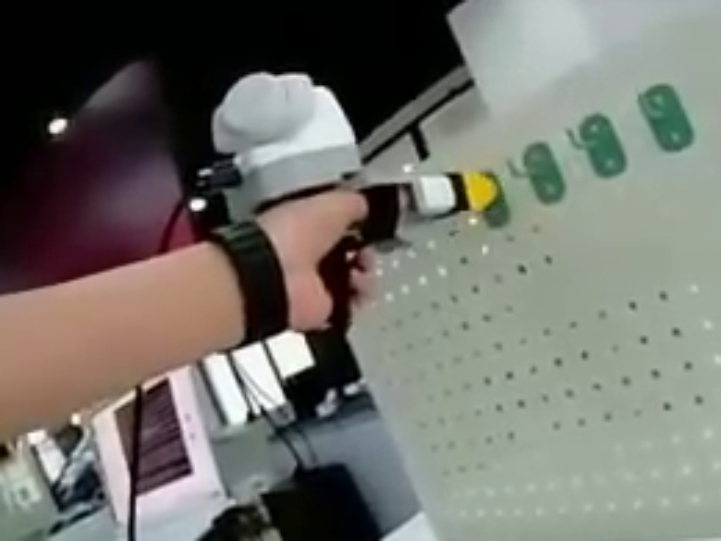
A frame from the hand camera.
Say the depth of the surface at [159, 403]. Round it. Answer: The surface at [159, 403] sits about 36 in away.
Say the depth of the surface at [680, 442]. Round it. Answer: The surface at [680, 442] sits about 14 in away.
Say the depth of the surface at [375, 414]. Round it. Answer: The surface at [375, 414] sits about 96 in away.
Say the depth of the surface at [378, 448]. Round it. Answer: The surface at [378, 448] sits about 95 in away.
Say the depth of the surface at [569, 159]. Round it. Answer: The surface at [569, 159] sits about 15 in away.
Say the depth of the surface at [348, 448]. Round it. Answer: The surface at [348, 448] sits about 101 in away.
